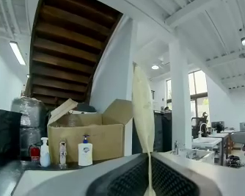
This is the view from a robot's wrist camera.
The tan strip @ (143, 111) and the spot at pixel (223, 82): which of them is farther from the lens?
The spot at pixel (223, 82).
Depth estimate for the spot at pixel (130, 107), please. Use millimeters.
1057 millimeters.
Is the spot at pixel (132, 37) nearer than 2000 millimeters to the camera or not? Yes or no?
Yes.
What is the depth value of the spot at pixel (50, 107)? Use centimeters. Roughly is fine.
239 centimeters.
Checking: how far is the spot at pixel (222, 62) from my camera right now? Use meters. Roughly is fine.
2.17 meters.
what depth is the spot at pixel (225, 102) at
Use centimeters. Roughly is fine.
405 centimeters.
